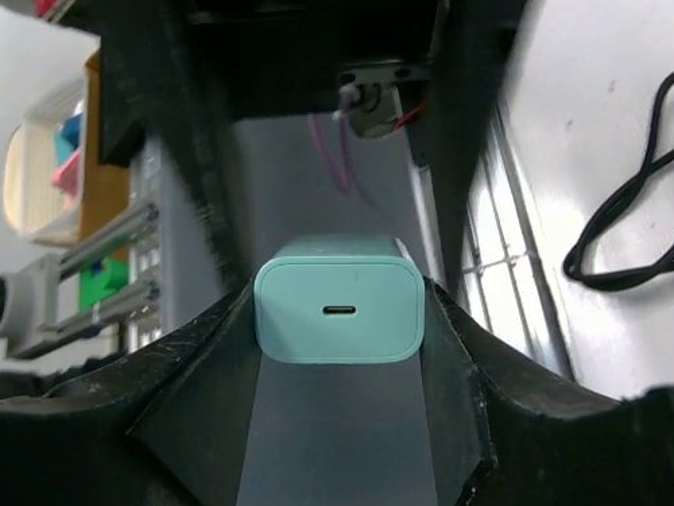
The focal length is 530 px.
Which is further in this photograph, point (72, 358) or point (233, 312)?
point (72, 358)

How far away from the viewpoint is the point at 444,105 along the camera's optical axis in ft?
0.448

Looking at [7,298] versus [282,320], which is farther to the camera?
[7,298]

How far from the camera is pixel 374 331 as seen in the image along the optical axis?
0.439ft

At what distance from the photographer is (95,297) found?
873 millimetres

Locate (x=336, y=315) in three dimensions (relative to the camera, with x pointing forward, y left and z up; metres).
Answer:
(0.134, 0.000, -0.015)

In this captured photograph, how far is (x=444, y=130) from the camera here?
138mm

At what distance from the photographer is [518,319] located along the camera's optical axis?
0.414 metres

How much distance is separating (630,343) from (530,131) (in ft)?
0.607

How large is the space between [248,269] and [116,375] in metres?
0.072

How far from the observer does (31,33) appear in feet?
5.616

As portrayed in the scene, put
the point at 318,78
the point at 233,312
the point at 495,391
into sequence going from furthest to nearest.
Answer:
the point at 318,78 > the point at 233,312 > the point at 495,391

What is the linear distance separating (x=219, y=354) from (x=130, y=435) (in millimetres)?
36

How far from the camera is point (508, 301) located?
1.383 ft

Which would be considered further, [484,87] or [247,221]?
[247,221]

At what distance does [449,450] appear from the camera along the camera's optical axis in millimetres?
93

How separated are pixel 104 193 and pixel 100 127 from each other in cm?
12.8

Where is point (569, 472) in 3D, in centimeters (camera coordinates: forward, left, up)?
(4.7, -2.1, -2.0)

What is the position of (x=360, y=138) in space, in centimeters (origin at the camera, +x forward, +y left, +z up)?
(55.2, -2.5, 12.1)

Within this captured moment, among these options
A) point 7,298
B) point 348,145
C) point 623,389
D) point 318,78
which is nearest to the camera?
point 318,78

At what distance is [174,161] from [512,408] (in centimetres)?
10.6

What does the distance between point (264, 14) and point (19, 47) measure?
1.979 meters

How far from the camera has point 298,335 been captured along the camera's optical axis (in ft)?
0.443
